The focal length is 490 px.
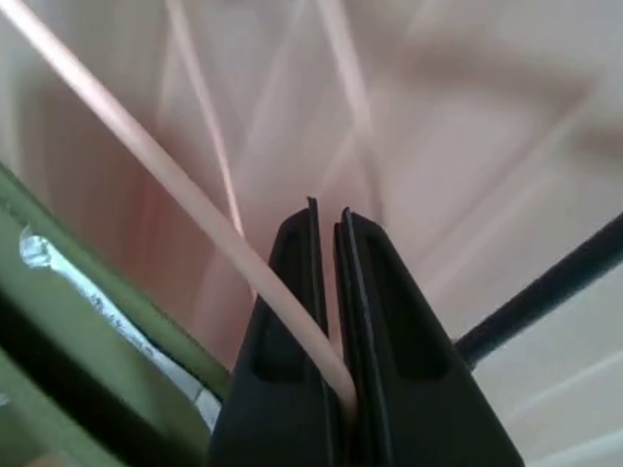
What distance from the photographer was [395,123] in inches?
17.72

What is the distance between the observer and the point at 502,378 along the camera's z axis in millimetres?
774

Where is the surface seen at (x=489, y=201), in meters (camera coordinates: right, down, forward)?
(0.180, -0.032, 0.507)

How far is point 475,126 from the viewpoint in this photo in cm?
44.0

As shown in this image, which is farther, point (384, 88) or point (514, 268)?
point (514, 268)

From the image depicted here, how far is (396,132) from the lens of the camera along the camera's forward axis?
1.505 feet

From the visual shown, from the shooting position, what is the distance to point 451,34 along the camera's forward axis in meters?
0.38

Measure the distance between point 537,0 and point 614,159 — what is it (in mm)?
184

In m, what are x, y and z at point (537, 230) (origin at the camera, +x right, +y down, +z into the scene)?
(0.241, -0.003, 0.532)

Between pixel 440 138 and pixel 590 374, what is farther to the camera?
pixel 590 374

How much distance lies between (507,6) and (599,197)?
0.23 m

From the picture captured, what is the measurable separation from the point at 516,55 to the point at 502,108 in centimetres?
4.9

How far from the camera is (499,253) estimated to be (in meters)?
0.57

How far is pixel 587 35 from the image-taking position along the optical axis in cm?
36.8

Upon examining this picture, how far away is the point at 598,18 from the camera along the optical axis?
1.171ft

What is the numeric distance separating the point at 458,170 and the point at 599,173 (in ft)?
0.42

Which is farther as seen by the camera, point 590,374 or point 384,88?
point 590,374

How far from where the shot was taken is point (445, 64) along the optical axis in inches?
15.77

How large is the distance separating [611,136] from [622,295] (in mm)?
258

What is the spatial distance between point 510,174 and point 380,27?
193 millimetres

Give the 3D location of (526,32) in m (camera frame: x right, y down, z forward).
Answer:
(0.159, -0.148, 0.371)
